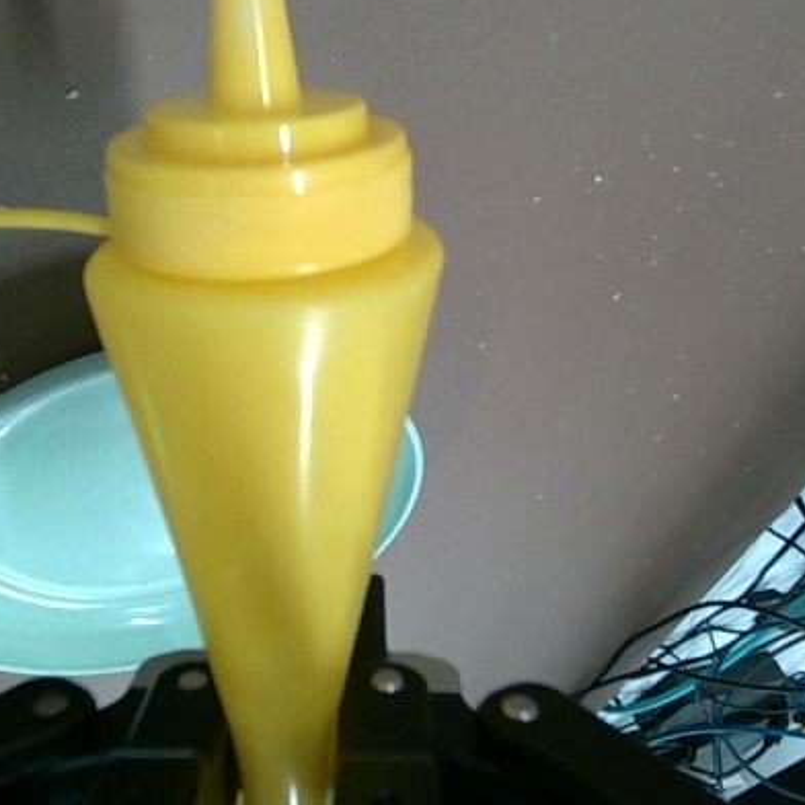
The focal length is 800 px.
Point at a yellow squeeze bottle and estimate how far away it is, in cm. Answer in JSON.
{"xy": [263, 278], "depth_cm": 8.6}
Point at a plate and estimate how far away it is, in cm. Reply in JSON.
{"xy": [25, 549], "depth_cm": 30.2}
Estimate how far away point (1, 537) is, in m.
0.29
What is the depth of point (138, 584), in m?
0.35
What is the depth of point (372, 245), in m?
0.09
